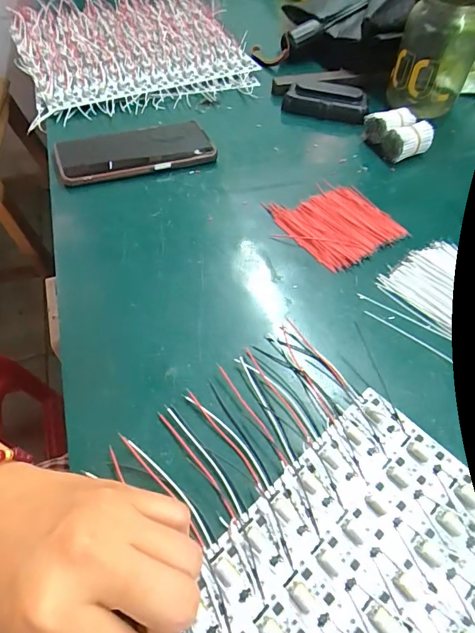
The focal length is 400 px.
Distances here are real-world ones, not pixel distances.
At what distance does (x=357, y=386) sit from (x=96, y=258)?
23.9 centimetres

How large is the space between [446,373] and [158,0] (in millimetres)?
700

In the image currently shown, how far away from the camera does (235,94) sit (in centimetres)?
53.0

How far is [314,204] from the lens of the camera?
0.397 meters

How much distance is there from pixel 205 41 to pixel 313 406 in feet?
1.813

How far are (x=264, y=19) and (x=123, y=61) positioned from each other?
53.3 centimetres

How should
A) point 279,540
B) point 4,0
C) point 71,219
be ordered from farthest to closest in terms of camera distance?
point 4,0
point 71,219
point 279,540

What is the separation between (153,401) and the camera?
27.5 centimetres

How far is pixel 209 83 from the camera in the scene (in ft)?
1.746

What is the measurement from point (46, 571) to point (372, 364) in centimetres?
24.1

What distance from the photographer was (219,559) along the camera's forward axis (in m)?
0.222

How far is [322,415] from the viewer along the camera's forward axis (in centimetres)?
27.6

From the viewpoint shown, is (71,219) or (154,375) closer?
(154,375)

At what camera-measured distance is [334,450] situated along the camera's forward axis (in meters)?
0.261

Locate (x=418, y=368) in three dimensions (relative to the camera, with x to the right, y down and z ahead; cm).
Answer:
(13.6, 3.9, 30.3)

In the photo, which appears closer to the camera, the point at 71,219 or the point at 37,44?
the point at 71,219

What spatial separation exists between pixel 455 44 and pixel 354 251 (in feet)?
1.111

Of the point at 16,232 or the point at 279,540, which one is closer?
the point at 279,540

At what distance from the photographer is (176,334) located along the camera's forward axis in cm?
30.8

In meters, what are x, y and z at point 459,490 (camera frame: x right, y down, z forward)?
(0.136, 0.106, 0.247)

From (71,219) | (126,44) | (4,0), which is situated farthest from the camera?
(4,0)

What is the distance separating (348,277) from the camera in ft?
1.156

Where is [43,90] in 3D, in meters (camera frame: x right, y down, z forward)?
(-0.237, -0.276, 0.494)
